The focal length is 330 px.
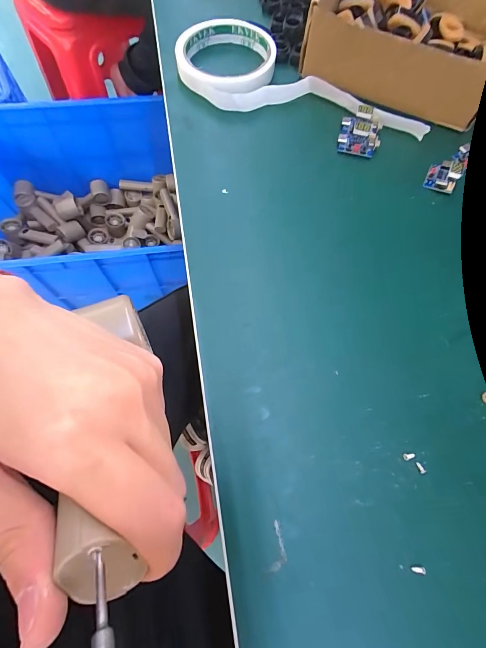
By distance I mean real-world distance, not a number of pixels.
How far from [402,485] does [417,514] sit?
1.5 cm

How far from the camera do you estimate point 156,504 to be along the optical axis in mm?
104

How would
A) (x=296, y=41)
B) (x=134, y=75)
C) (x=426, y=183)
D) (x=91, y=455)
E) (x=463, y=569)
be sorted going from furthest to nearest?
(x=134, y=75) → (x=296, y=41) → (x=426, y=183) → (x=463, y=569) → (x=91, y=455)

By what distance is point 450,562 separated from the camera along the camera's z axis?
17.1cm

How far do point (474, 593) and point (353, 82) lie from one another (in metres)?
0.382

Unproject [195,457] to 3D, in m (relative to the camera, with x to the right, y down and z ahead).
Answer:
(-0.099, 0.279, 0.683)

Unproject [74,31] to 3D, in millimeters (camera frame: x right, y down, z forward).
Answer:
(-401, -697, 778)

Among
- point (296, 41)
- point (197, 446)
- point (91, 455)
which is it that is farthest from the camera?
point (197, 446)

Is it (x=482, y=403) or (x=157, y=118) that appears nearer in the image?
(x=482, y=403)

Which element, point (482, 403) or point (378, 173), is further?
point (378, 173)

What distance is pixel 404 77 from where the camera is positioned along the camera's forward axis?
10.61 inches

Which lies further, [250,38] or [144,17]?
[144,17]

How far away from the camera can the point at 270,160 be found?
28.0 centimetres

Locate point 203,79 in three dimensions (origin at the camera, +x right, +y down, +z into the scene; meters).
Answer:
(-0.034, -0.213, 0.284)

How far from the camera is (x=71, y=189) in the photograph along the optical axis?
100.4 centimetres

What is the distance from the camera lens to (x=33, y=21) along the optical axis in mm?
788

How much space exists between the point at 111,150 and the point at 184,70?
757mm

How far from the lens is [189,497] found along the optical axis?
0.631 m

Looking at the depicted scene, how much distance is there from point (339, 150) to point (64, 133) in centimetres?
88.9

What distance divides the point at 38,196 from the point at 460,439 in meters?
1.139

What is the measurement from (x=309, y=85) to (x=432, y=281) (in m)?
0.203

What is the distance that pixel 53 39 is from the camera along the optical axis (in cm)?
80.3

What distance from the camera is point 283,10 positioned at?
331mm
